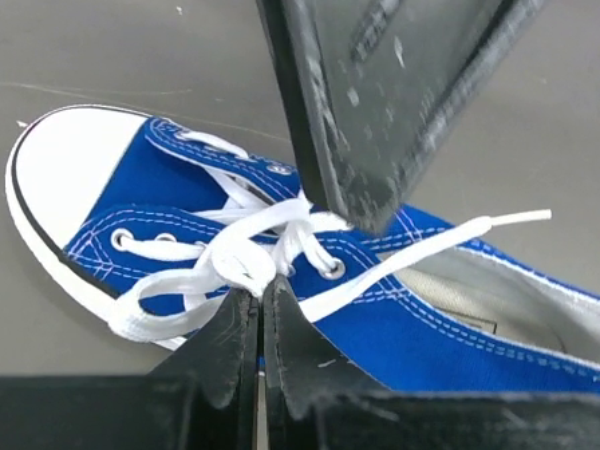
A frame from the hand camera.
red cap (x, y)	Red cap not visible.
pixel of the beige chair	Not found.
